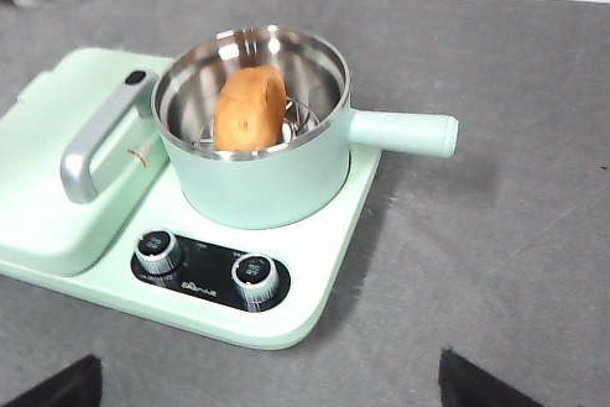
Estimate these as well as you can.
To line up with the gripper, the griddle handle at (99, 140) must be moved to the right in this image.
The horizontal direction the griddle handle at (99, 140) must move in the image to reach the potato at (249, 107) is right.
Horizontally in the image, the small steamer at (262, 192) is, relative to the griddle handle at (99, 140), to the right.
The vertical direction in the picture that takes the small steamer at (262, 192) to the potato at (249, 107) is up.
